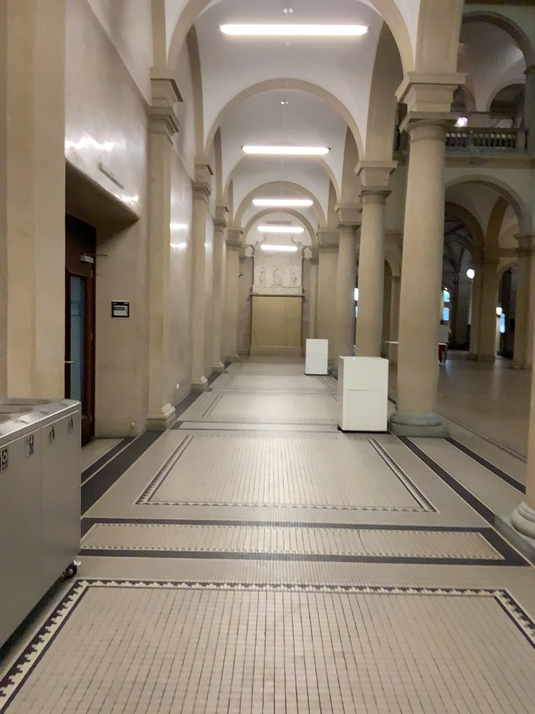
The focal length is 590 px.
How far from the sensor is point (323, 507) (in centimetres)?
472

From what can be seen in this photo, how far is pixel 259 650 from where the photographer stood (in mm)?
2688

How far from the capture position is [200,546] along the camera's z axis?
3924 millimetres

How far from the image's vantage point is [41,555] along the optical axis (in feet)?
9.52

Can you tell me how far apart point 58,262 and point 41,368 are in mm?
691

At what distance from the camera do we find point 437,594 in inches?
129

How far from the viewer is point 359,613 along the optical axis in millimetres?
3043

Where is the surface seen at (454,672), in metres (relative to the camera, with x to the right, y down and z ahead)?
(0.80, 1.36, 2.54)

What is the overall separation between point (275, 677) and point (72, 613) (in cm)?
113

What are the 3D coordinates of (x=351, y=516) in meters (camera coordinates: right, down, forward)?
(0.63, 1.23, 4.54)

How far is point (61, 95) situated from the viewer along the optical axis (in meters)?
3.99

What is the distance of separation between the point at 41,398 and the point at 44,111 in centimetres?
186

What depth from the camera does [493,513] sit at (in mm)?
4566

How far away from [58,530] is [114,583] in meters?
0.43

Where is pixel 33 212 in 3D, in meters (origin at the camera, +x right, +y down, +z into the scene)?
(-1.47, -0.89, 3.70)

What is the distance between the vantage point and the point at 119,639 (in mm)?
2754

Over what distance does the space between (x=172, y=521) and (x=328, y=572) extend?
1.36m
